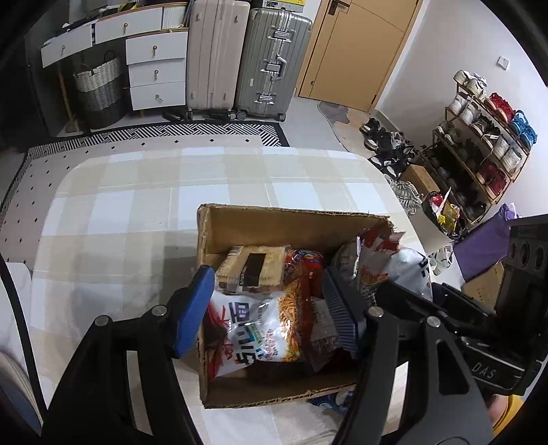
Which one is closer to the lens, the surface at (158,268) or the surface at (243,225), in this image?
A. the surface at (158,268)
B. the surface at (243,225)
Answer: B.
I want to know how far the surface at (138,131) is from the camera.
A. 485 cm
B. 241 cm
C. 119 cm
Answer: C.
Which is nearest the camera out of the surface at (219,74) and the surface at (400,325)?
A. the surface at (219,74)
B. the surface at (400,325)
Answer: B.
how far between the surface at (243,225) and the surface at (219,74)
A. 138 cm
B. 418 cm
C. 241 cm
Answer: A.
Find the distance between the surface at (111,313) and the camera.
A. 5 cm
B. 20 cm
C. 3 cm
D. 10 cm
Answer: B.
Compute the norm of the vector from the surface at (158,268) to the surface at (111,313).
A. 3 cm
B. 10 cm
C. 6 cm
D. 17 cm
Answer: B.
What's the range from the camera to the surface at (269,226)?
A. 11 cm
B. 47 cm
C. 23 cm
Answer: C.
